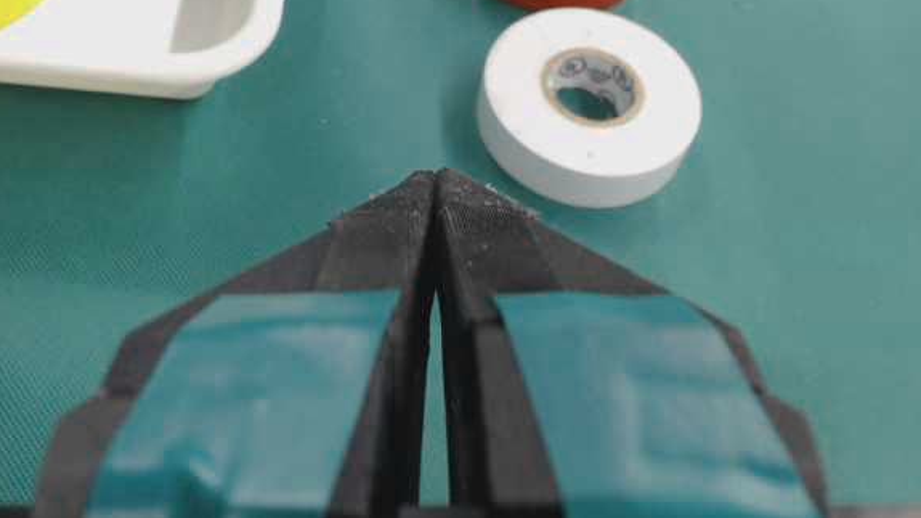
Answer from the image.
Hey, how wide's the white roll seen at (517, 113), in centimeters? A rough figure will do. Close to 6 cm.
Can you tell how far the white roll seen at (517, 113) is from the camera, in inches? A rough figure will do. 10 in from the camera.
